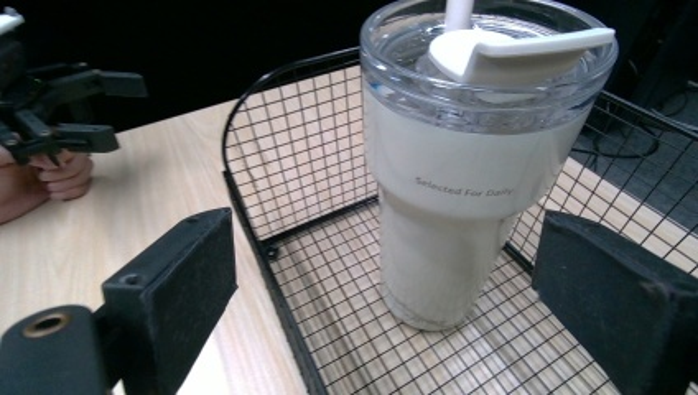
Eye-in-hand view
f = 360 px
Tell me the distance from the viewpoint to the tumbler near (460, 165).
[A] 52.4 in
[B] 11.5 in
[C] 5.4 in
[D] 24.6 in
C
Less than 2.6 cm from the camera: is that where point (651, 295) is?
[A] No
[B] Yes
A
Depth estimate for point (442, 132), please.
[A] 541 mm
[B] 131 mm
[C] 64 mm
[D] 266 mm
B
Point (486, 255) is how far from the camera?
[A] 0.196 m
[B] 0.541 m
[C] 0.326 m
A
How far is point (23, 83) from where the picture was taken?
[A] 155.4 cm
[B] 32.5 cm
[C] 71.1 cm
B
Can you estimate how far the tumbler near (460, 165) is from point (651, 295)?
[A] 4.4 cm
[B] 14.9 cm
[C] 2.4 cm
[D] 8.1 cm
D
